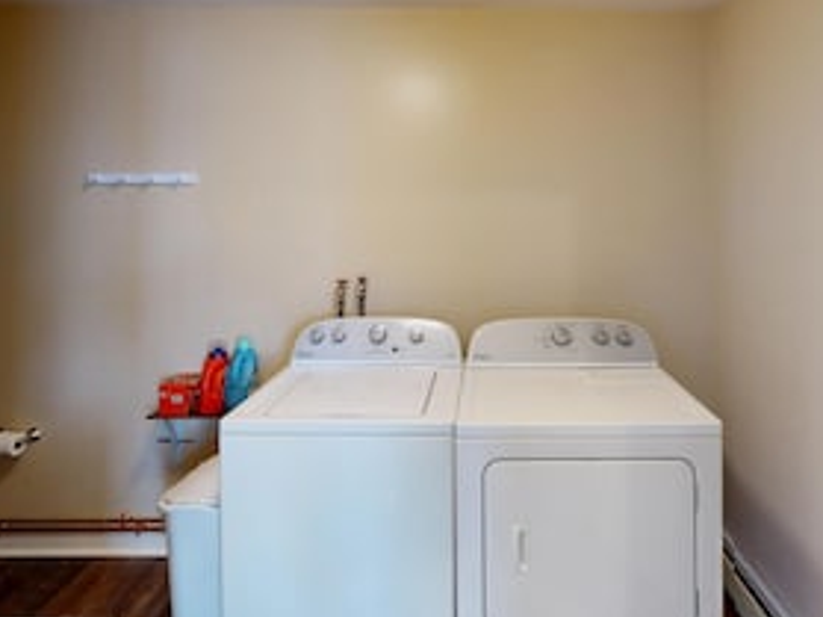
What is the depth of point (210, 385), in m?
2.668
